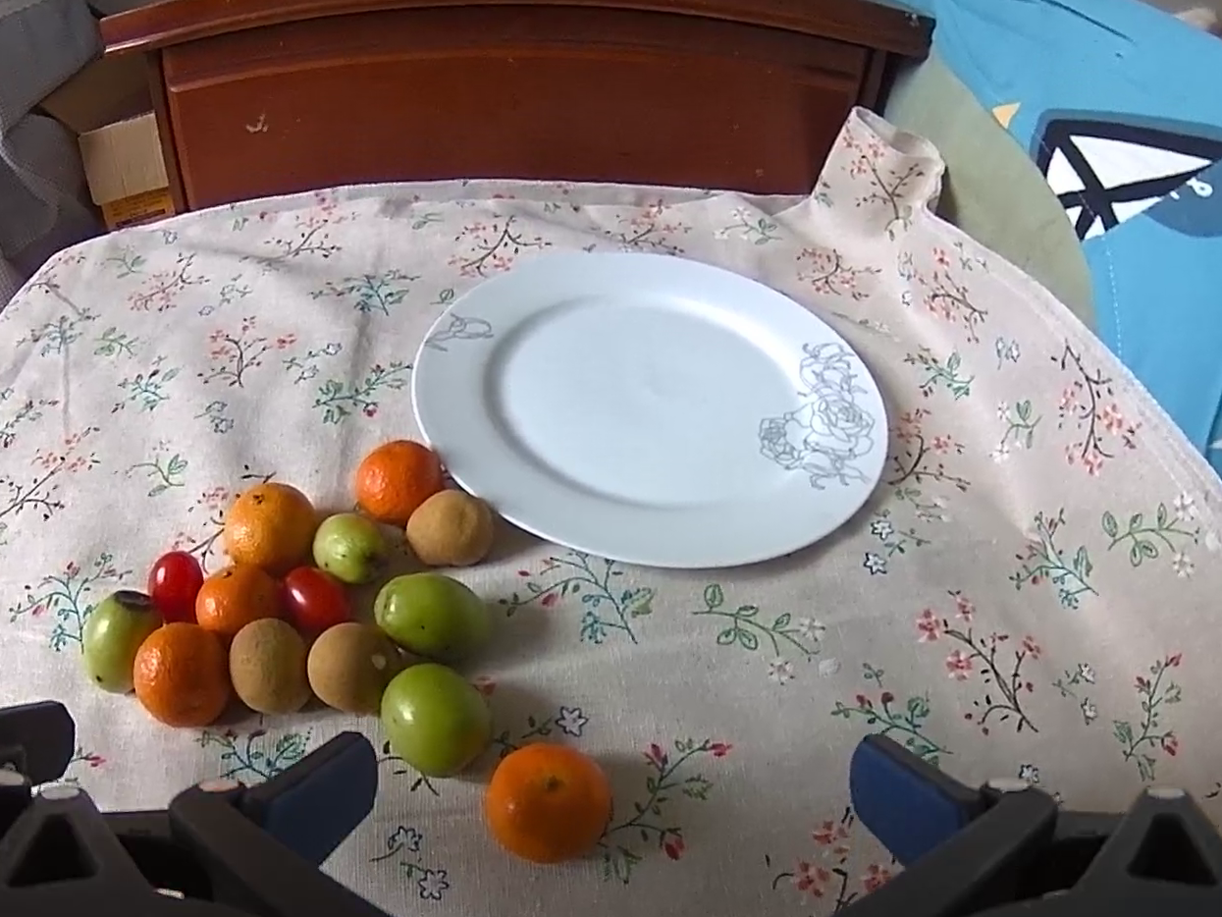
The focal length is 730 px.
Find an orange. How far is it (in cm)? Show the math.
Position in the image: (549, 796)
Opposite edges: (489, 784), (606, 823)
Size in the image = √((606 − 489)² + (823 − 784)²) = 123 px
Physical size ≈ 3.2 cm
Depth = focal length × physical size / size in the image = 730 × 3.2 / 123 = 19.0 cm
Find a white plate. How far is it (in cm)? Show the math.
Position in the image: (658, 410)
Opposite edges: (414, 372), (886, 447)
Size in the image = √((886 − 414)² + (447 − 372)²) = 478 px
Physical size ≈ 20.1 cm
Depth = focal length × physical size / size in the image = 730 × 20.1 / 478 = 30.7 cm
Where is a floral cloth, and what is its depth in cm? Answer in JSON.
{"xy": [1050, 601], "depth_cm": 26.4}
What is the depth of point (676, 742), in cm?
21.5
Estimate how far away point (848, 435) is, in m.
0.296
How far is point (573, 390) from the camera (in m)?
0.307
